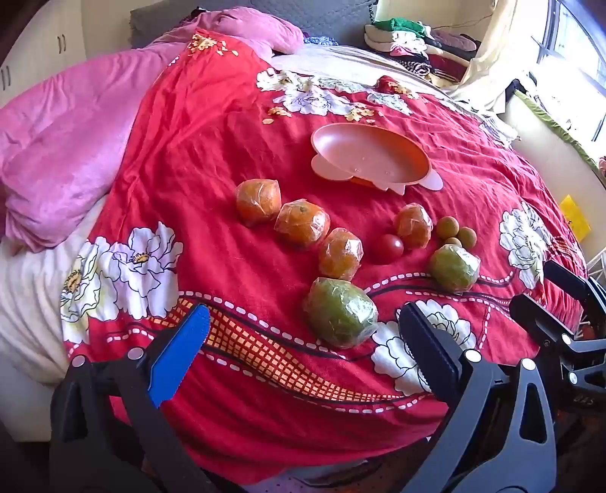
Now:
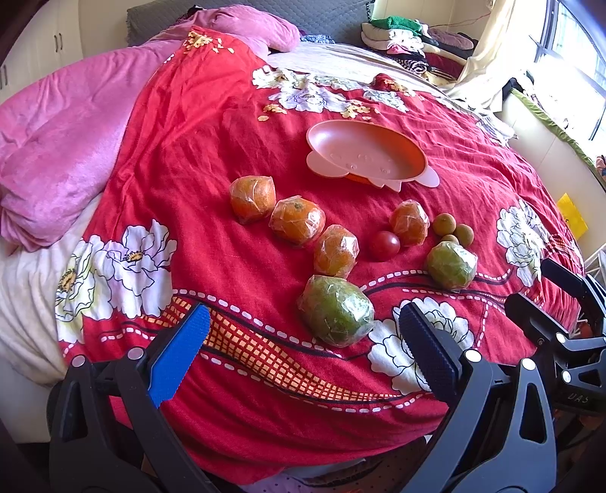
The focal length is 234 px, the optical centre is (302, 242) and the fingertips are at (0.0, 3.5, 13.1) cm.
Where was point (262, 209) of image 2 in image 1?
[267, 212]
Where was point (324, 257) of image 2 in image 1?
[329, 259]
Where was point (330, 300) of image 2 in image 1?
[335, 302]
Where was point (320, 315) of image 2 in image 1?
[325, 317]
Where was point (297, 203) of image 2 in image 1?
[302, 206]
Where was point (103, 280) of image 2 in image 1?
[109, 281]
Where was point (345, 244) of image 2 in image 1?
[350, 247]
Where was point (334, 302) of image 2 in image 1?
[338, 304]
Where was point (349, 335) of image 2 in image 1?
[353, 337]
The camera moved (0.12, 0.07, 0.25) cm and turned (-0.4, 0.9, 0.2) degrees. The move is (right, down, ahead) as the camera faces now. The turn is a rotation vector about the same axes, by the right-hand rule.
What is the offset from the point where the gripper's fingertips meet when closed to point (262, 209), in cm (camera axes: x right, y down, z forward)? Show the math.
Match in image 1: (267, 212)
Lens distortion: small
Without the rotation = (267, 212) rotated by (0.4, -0.9, -0.2) degrees = (263, 210)
Shift in x = 263 - 262 = 1 px, too small to triangulate
Estimated depth ≈ 19.5 cm
Right of the camera ≈ -3.4 cm
Down from the camera ≈ -2.9 cm
Offset = (right, down, depth) - fingertips = (-3.4, -2.9, 19.5) - (0.0, 3.5, 13.1) = (-3.4, -6.4, 6.4) cm
Between the fingers? no
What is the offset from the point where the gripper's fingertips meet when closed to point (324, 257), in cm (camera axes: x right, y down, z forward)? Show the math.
Match in image 1: (329, 259)
Lens distortion: small
Without the rotation = (329, 259) rotated by (0.4, -0.9, -0.2) degrees = (325, 257)
Shift in x = 325 - 324 = 1 px, too small to triangulate
Estimated depth ≈ 17.3 cm
Right of the camera = (x - centre x) × depth / focal length = (324 - 302) × 17.3 / 234 = 1.6 cm
Down from the camera = (y - centre y) × depth / focal length = (257 - 242) × 17.3 / 234 = 1.1 cm
Offset = (right, down, depth) - fingertips = (1.6, 1.1, 17.3) - (0.0, 3.5, 13.1) = (1.6, -2.4, 4.2) cm
Between the fingers? no
